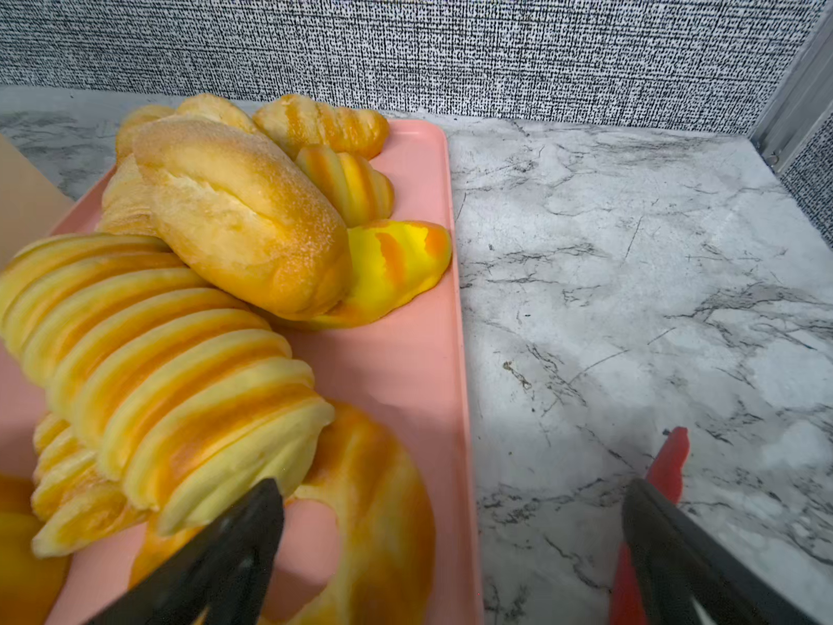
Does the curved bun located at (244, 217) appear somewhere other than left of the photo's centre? no
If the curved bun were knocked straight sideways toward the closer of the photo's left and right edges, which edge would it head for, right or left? left
